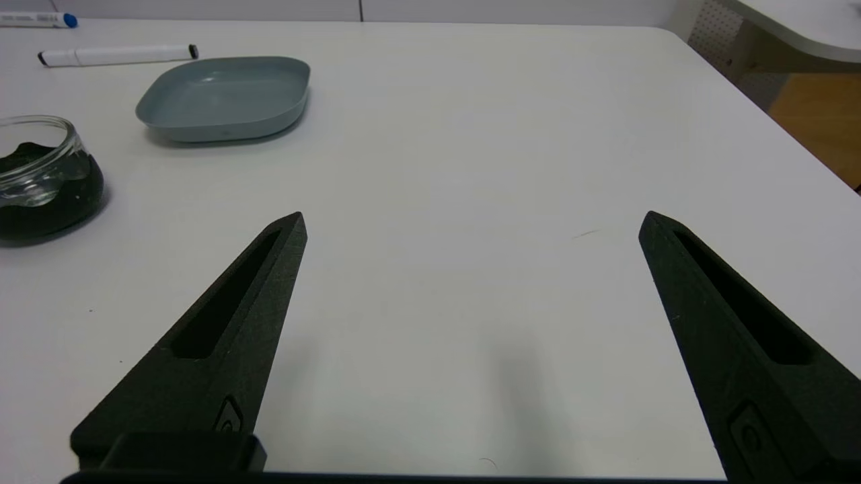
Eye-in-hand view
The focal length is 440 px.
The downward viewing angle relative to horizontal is 43 deg.
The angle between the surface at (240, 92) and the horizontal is 7 deg.
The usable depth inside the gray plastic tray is 2.1 cm.
